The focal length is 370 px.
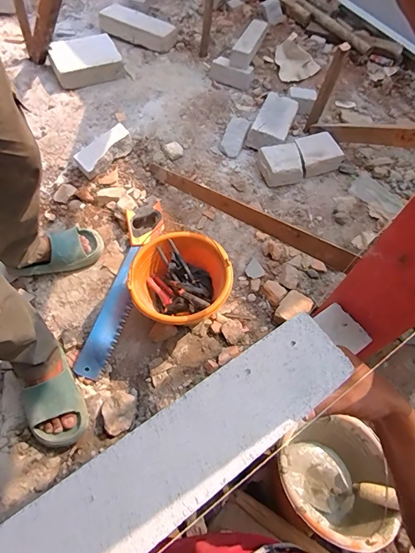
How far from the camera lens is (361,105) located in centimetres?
155.3

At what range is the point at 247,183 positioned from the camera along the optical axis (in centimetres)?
128.1

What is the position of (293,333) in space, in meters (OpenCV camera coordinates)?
(0.081, 0.054, 0.348)

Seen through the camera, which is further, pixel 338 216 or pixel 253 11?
pixel 253 11

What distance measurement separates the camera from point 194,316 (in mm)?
865

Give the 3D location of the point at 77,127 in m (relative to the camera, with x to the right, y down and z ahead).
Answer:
(-0.481, -0.551, 1.371)

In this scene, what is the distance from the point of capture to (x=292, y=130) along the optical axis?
1436 millimetres

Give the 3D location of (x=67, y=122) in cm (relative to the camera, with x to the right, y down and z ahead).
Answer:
(-52.1, -57.4, 137.7)

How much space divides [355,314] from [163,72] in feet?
4.79

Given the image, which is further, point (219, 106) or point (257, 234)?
point (219, 106)

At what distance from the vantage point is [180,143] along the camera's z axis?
1335mm

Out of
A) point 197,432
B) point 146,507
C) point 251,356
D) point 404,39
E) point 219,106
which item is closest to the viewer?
point 146,507

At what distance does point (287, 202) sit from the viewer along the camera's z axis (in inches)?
49.24

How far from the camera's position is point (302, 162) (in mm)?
1251

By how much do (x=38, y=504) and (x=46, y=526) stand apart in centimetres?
1.6

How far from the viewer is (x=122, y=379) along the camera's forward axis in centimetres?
96.4

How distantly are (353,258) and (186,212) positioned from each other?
2.381 feet

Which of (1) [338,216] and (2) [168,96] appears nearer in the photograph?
(1) [338,216]

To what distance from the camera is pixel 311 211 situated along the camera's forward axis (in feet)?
4.06

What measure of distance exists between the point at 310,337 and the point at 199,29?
1850mm

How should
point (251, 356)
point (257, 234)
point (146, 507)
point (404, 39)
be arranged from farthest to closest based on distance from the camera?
point (404, 39)
point (257, 234)
point (251, 356)
point (146, 507)

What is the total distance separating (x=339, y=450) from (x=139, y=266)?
641 mm

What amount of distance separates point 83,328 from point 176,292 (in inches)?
11.18
